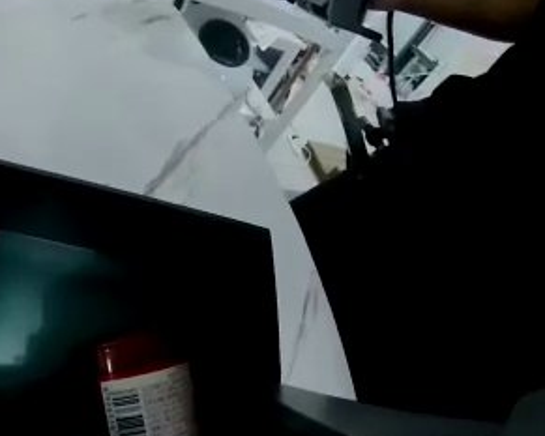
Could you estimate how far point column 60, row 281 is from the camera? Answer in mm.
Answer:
111 millimetres
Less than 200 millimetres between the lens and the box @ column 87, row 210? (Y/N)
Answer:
Y
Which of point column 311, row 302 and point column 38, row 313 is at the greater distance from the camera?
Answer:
point column 311, row 302
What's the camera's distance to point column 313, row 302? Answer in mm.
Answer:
210 millimetres
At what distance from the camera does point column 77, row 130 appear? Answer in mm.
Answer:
160 millimetres
